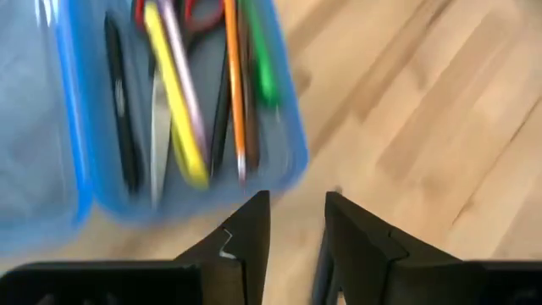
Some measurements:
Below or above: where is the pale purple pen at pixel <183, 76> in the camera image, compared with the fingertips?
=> above
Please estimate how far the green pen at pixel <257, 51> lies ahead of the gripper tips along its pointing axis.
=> 13.9 centimeters
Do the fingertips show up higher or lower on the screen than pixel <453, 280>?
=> higher
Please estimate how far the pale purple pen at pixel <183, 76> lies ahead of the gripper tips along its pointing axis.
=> 11.5 centimeters
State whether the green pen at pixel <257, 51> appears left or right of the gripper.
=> left
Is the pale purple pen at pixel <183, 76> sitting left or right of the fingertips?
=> left
